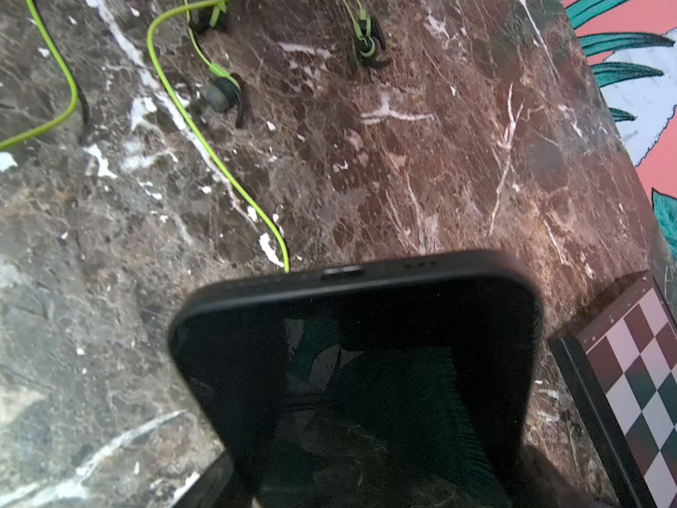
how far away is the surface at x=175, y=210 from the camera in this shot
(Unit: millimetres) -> It's about 197 millimetres away.
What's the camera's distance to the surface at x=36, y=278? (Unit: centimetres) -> Somewhere near 17 centimetres.
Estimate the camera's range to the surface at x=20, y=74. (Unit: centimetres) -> Roughly 19 centimetres.
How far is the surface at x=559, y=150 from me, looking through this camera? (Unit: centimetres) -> I'd say 34 centimetres.
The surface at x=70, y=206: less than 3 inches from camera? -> no
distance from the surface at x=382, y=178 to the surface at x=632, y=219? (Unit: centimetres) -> roughly 32 centimetres
